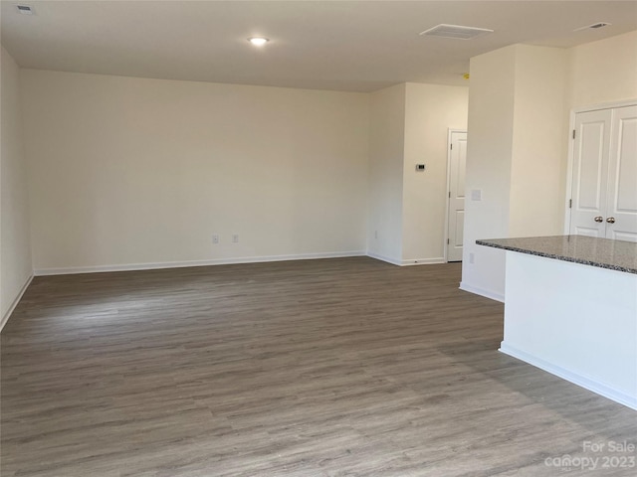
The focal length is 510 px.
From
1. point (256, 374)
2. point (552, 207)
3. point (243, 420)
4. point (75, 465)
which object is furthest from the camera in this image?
point (552, 207)

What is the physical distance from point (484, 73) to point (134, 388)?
4.73 metres

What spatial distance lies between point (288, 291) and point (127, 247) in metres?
2.68

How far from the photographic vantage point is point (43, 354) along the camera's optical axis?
3.88m

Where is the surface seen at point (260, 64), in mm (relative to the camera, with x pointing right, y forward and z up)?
(-696, 6082, 2088)

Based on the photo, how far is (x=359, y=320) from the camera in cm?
482

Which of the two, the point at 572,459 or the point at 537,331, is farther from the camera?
the point at 537,331

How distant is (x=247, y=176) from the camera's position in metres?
7.79

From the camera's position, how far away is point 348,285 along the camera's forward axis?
6332 millimetres

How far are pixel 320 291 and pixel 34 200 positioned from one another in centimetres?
400

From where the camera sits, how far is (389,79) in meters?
7.01

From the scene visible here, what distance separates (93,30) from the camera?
4.64 metres

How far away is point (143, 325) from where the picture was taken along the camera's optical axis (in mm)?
4633

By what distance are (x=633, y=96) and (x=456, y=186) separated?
3.23 metres

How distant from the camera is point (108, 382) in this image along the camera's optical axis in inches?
132

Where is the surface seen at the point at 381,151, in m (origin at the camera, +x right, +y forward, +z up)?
(1.00, 8.05, 1.38)

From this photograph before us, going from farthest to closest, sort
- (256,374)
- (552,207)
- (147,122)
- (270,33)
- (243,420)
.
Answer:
1. (147,122)
2. (552,207)
3. (270,33)
4. (256,374)
5. (243,420)

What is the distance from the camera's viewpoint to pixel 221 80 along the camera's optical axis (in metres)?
7.24

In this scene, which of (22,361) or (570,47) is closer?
(22,361)

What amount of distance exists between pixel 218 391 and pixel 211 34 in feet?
10.7

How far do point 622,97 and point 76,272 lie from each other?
6797mm

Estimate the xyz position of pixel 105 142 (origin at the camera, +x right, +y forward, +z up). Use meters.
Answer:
(-2.92, 6.96, 1.31)

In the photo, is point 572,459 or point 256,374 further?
point 256,374
